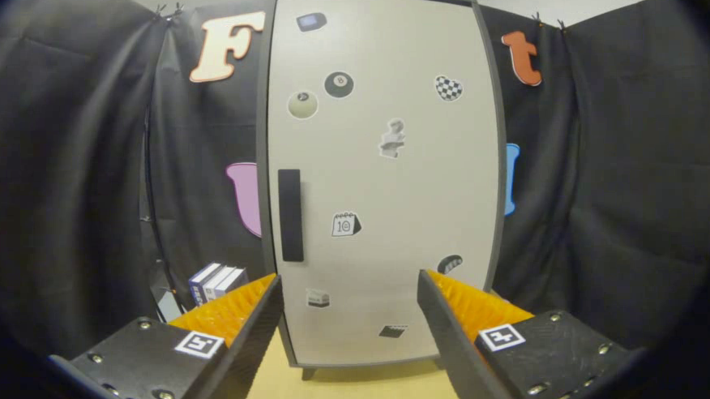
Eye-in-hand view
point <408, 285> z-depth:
41.8cm.
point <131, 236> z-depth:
72.3cm.
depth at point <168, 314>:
83.2cm.
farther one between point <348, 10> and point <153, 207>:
Point <153, 207>.
